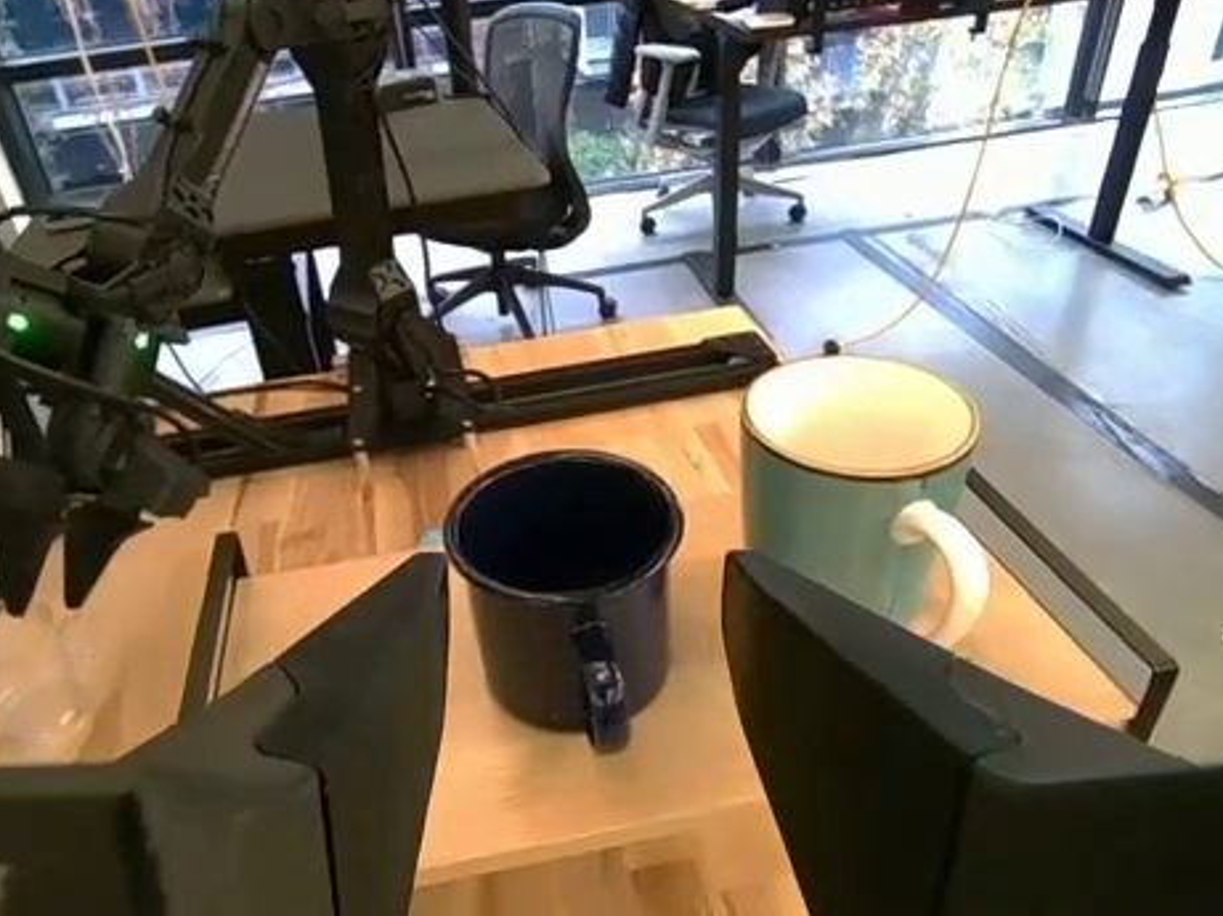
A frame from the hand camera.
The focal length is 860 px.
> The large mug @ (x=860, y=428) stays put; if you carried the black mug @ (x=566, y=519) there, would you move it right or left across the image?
right
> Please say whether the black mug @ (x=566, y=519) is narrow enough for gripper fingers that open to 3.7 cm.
No.
